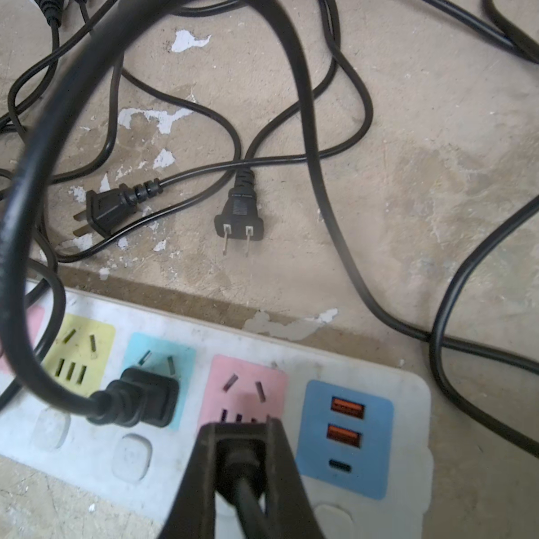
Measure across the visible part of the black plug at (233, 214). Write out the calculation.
Actual size ≈ 2.4 cm
Edges: (214, 218), (257, 210)
Size in pixels = sqrt((257 - 214)^2 + (218 - 210)^2) = 44 px
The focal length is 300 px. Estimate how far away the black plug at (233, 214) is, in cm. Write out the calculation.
Depth = focal length * actual size / size in pixels = 300 * 2.4 / 44 = 16.4 cm
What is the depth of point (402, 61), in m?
0.197
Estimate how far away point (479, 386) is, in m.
0.143
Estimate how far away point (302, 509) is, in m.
0.062
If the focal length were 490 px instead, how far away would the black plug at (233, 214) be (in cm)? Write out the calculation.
Depth = focal length * actual size / size in pixels = 490 * 2.4 / 44 = 26.7 cm
